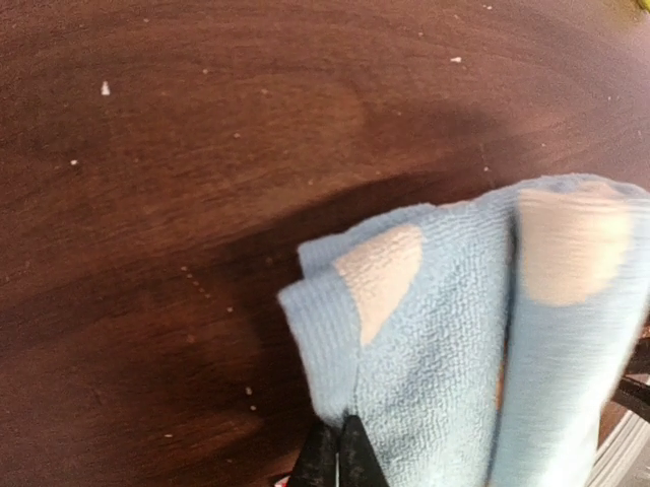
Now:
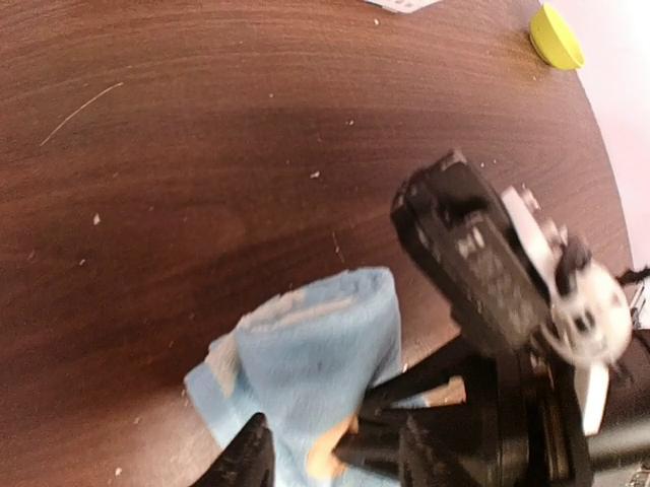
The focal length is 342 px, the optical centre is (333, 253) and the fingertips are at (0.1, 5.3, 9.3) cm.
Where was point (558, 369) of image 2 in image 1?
out of view
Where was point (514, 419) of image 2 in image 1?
out of view
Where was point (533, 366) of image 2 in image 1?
out of view
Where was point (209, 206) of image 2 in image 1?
[306, 75]
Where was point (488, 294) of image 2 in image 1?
out of view
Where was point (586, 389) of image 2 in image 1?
out of view
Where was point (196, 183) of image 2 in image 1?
[284, 39]
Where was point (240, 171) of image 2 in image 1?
[354, 33]
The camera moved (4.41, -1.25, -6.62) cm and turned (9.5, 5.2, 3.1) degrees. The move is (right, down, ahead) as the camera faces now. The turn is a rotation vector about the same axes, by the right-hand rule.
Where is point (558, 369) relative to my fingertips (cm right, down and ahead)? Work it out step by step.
Match in image 1: out of view, so can't triangulate
Estimated depth ≈ 10.0 cm
Right of the camera ≈ 8.1 cm
Down from the camera ≈ 4.2 cm
From the fingertips = (right, down, depth) - fingertips = (8.1, 4.2, 10.0) - (0.1, 5.3, 9.3) = (8.0, -1.1, 0.7) cm
Is that point where the fingertips would close? no
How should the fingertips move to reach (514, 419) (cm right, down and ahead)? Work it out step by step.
Match in image 1: out of view, so can't triangulate
Estimated depth ≈ 9.2 cm
Right of the camera ≈ 5.9 cm
Down from the camera ≈ 5.4 cm
From the fingertips = (right, down, depth) - fingertips = (5.9, 5.4, 9.2) - (0.1, 5.3, 9.3) = (5.8, 0.1, -0.1) cm
Is that point where the fingertips would close? no
